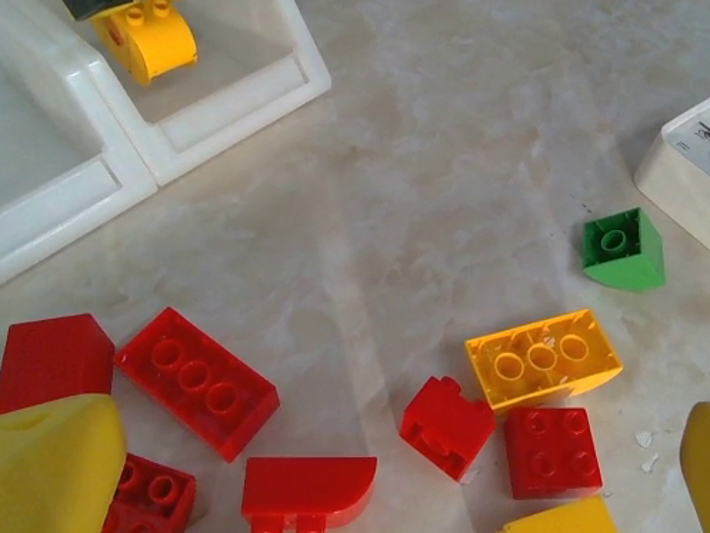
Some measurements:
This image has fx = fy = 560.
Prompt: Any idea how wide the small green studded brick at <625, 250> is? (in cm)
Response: 3.9

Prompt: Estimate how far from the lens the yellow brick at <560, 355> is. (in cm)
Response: 24.9

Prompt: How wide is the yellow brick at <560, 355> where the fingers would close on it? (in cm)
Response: 3.5

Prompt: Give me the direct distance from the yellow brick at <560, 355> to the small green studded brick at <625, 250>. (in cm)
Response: 7.1

